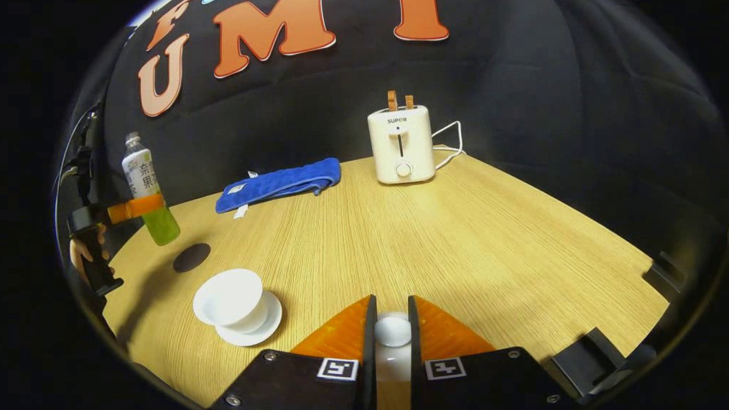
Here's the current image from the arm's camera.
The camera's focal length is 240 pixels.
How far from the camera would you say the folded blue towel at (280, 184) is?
559 mm

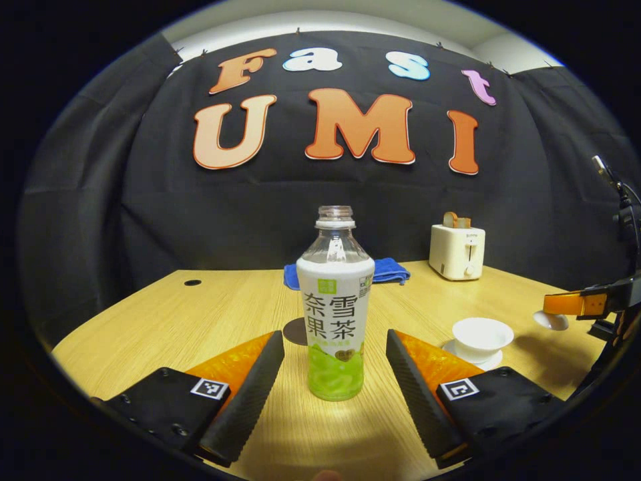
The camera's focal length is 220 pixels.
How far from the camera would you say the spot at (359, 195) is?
667 mm

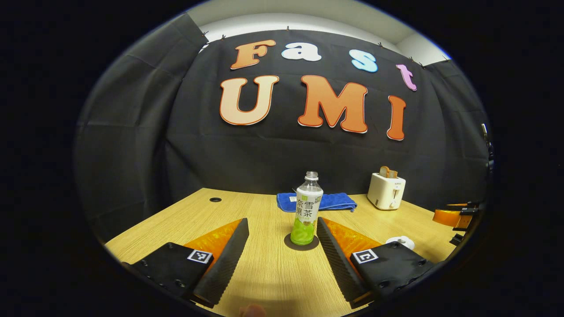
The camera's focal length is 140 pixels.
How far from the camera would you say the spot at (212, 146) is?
205 mm

